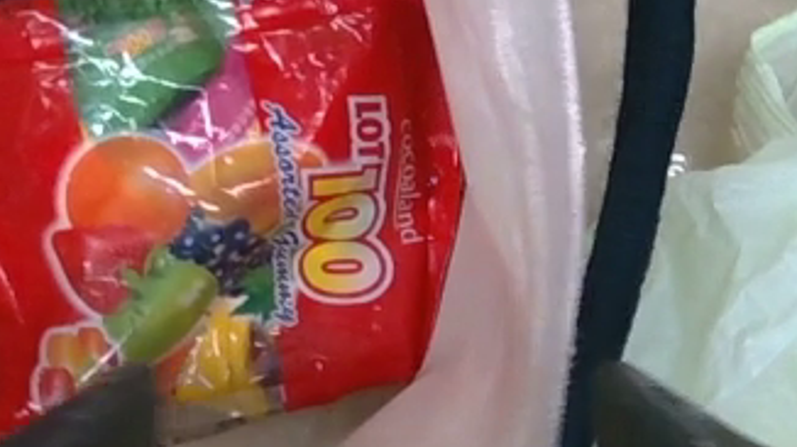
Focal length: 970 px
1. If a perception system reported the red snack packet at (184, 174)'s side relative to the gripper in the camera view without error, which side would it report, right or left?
left
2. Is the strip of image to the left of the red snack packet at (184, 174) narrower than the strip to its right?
yes
